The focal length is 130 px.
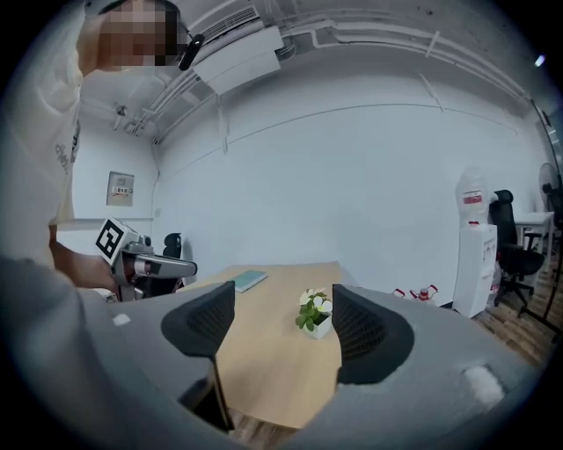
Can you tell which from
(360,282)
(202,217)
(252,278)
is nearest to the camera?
(252,278)

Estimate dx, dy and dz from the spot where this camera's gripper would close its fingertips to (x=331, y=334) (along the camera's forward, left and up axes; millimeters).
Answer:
(206, -152, -279)

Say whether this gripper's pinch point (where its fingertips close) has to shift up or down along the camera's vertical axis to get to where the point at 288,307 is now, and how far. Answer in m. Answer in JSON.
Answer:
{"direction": "down", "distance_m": 0.295}

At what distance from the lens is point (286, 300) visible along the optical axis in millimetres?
551

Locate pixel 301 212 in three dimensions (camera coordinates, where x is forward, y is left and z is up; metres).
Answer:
(1.100, -0.159, 0.086)

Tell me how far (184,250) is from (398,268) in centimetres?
244.6

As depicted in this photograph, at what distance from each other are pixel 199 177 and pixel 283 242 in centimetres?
135.1

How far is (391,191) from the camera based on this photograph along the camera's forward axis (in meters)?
0.868

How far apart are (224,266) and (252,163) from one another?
3.774 feet

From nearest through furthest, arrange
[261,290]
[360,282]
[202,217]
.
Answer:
[261,290], [360,282], [202,217]

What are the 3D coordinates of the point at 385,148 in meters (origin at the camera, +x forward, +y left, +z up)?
(0.862, -0.865, 0.624)

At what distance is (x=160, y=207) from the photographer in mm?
1827

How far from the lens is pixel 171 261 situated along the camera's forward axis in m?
0.182

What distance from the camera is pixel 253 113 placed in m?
1.241

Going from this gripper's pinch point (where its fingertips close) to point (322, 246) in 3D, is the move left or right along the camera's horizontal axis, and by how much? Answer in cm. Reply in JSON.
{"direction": "right", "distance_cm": 33.3}

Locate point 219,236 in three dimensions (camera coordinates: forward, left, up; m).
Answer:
(1.389, 0.695, -0.160)

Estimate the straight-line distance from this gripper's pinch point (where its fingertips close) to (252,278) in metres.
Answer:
0.759

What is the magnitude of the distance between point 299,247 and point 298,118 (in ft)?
3.997

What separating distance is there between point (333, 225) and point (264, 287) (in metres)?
0.693

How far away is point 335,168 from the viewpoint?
39.48 inches

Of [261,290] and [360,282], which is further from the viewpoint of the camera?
[360,282]

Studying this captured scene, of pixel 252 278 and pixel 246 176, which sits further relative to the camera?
pixel 246 176

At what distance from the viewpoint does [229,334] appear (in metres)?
0.346

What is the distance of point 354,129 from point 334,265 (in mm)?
1151

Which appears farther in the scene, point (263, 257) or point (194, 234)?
point (194, 234)

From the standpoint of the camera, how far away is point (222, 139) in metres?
1.331

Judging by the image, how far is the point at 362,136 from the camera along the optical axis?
0.918 m
